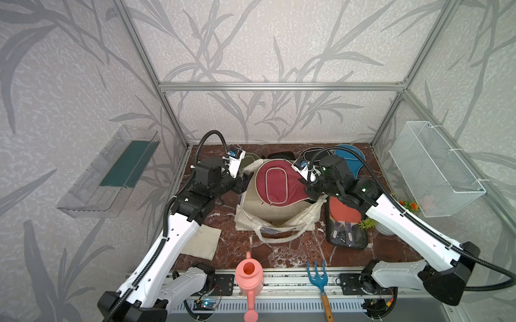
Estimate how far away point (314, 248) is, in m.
0.843
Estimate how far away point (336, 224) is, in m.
0.885
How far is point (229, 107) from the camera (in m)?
1.073
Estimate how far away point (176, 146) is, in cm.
119.9
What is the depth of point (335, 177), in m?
0.540
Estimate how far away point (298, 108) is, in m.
1.089
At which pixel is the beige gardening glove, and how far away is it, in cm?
(207, 238), 86.6 cm
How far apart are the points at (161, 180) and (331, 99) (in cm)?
98.5
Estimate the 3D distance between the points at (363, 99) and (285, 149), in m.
0.505
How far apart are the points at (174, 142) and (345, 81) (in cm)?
99.3
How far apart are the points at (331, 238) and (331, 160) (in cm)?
45.9
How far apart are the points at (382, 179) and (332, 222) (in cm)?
40.6
